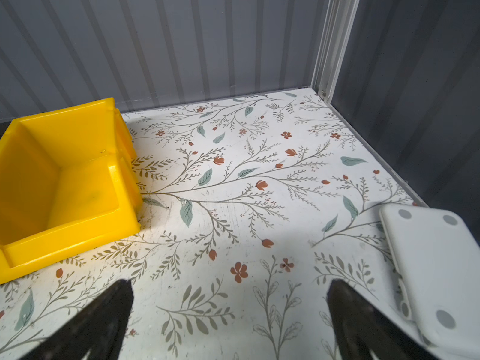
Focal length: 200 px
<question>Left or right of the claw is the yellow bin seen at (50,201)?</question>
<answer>Left.</answer>
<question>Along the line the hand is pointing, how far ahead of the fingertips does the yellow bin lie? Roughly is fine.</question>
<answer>15 centimetres.</answer>
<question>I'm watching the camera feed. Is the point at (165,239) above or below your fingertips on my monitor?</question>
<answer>Above.</answer>
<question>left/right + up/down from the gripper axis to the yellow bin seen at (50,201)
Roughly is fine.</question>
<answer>Left by 23 centimetres and down by 5 centimetres.</answer>
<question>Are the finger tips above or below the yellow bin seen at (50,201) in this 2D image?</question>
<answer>Below.</answer>
